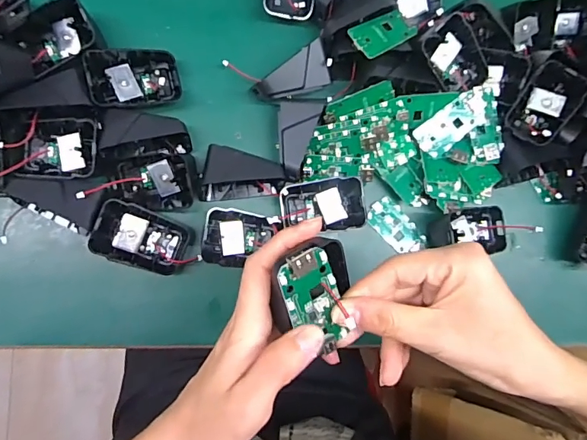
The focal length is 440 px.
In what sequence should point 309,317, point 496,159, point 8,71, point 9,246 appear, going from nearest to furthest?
point 309,317 → point 8,71 → point 9,246 → point 496,159

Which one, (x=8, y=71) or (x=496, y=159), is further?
(x=496, y=159)

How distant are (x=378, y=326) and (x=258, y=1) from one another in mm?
306

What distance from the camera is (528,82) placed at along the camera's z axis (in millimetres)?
390

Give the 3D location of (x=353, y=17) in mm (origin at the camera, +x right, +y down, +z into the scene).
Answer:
(51, -172, 373)

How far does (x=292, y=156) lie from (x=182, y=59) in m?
0.131

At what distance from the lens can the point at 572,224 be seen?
434 mm

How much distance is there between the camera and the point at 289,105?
0.364m

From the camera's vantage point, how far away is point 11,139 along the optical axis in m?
0.341

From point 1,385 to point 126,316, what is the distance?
3.012 feet

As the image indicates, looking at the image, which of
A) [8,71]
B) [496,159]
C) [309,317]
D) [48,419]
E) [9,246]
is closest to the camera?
[309,317]

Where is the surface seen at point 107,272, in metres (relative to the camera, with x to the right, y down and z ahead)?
(-0.153, 0.043, 0.360)

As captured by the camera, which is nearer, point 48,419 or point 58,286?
point 58,286

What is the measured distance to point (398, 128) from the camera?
38.8 centimetres

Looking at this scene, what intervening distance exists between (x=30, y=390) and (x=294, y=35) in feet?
3.546

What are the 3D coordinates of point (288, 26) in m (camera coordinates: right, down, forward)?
(-0.004, -0.174, 0.393)

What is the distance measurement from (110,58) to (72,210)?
0.406 ft

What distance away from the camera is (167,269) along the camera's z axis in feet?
1.158

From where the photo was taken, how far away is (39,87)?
0.333 metres

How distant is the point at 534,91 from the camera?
1.312ft

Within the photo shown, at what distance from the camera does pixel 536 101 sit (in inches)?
15.65

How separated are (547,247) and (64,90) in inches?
18.06

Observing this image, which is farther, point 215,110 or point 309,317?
point 215,110
